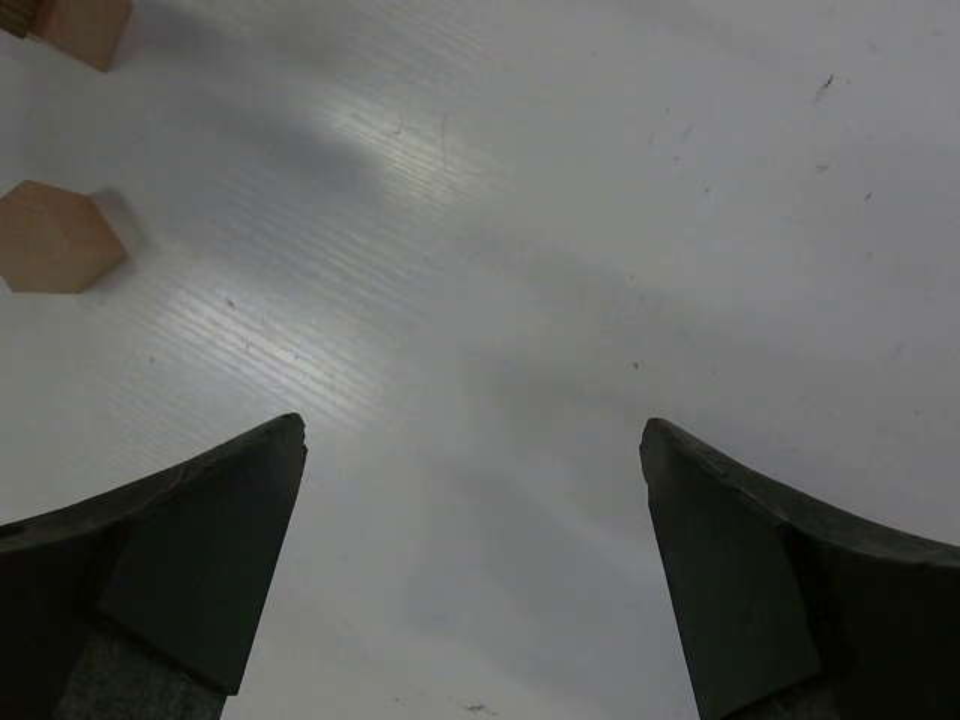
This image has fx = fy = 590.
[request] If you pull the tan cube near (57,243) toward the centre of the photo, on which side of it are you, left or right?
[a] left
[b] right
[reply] b
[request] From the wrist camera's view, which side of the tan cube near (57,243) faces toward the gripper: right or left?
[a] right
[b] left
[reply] a
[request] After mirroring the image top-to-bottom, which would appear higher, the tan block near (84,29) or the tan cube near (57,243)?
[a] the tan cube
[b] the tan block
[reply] a
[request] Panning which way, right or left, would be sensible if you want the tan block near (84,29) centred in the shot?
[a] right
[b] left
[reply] b
